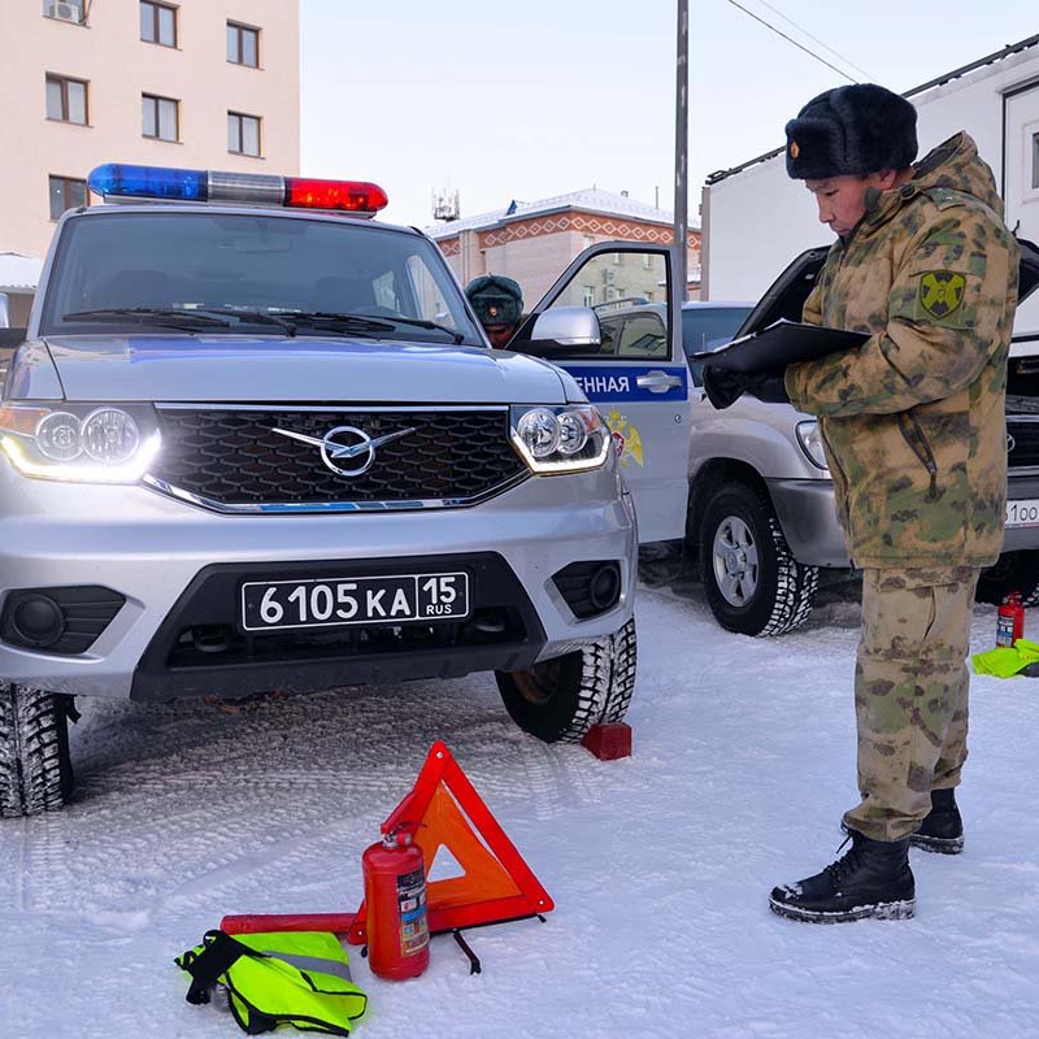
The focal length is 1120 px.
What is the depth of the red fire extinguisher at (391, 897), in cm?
212.3
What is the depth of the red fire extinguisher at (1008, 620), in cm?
465.6
